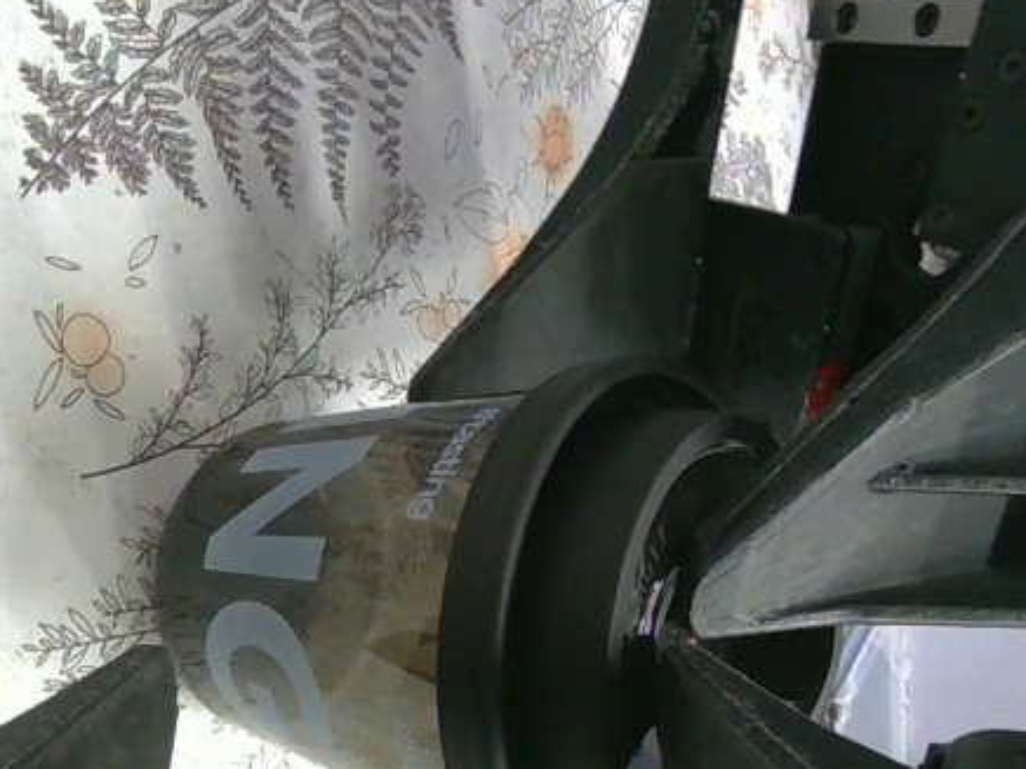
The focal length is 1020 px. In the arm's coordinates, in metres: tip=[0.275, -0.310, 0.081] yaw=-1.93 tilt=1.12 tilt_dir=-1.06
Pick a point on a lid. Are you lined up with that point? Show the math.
Lid: at (533, 636)
Spot straight below the gripper: (415, 655)
Offset right in the image: about 0.000 m
Offset up in the image: about 0.005 m
Image right, in the arm's axes = (cos(yaw), sin(yaw)) = (cos(-1.93), sin(-1.93)) = (-0.352, -0.936)
Image up, in the arm's axes = (-sin(yaw), cos(yaw)) = (0.936, -0.352)
Move = offset right * image right + offset up * image up = 0.000 * (-0.352, -0.936) + 0.005 * (0.936, -0.352) = (0.005, -0.002) m
Target = tip + move = (0.275, -0.310) + (0.005, -0.002) = (0.280, -0.312) m
Length of the move = sqrt(0.005^2 + (-0.002)^2) = 0.005 m
Lined up (within 0.02 m)? 0.005 < 0.02, so yes
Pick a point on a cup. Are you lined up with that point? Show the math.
Cup: at (347, 612)
Spot straight below the gripper: (415, 655)
Offset right in the image: about -0.001 m
Offset up in the image: about 0.005 m
Image right, in the arm's axes = (cos(yaw), sin(yaw)) = (cos(-1.93), sin(-1.93)) = (-0.352, -0.936)
Image up, in the arm's axes = (-sin(yaw), cos(yaw)) = (0.936, -0.352)
Move = offset right * image right + offset up * image up = -0.001 * (-0.352, -0.936) + 0.005 * (0.936, -0.352) = (0.005, -0.001) m
Target = tip + move = (0.275, -0.310) + (0.005, -0.001) = (0.280, -0.311) m
Length of the move = sqrt(0.005^2 + (-0.001)^2) = 0.005 m
Lined up (within 0.02 m)? 0.005 < 0.02, so yes
